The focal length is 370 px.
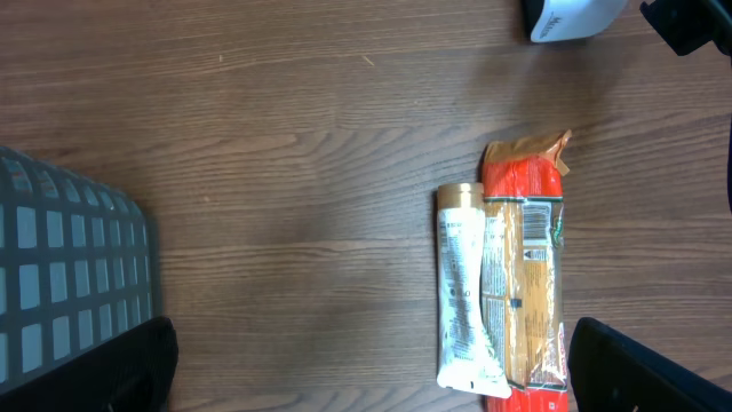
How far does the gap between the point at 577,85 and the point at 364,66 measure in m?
0.247

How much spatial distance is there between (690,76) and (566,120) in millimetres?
156

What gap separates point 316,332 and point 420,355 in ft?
0.380

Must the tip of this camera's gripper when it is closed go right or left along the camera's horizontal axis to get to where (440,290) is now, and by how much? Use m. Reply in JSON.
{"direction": "right", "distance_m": 0.077}

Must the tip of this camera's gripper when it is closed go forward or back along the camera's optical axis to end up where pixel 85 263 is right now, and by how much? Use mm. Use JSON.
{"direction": "forward", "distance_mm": 181}

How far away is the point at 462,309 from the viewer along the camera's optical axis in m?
0.366

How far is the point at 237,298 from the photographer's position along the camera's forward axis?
41.0 cm

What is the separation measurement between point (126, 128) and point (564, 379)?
49.1cm

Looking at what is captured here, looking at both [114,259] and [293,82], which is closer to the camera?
[114,259]

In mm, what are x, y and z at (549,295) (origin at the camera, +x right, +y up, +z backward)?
(173, -84, -353)

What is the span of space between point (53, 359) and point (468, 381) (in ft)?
1.098

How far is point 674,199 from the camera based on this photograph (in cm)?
41.3

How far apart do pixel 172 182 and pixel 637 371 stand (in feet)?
1.480

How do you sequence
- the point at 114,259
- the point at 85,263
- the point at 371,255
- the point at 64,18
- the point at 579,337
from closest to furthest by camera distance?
the point at 579,337 < the point at 85,263 < the point at 114,259 < the point at 371,255 < the point at 64,18

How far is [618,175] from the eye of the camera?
1.367ft

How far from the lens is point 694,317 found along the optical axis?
15.81 inches

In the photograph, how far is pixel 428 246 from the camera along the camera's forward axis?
41.2cm

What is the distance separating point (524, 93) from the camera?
42.6cm

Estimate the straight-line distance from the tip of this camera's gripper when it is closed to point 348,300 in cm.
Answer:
32.0

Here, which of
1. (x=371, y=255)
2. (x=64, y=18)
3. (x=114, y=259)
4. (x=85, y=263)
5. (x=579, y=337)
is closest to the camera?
(x=579, y=337)

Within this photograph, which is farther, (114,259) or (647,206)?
(647,206)

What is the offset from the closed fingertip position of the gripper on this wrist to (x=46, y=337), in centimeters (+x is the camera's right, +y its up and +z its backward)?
(-20.2, -4.8, -13.6)

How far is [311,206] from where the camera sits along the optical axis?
0.417 meters

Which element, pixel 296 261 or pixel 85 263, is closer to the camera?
pixel 85 263

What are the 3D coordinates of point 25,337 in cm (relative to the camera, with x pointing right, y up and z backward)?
(-20.2, -7.6, -21.7)

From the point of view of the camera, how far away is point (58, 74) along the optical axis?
1.431 ft

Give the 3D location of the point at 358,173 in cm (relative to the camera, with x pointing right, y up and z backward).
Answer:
(-1.1, 3.9, -42.0)
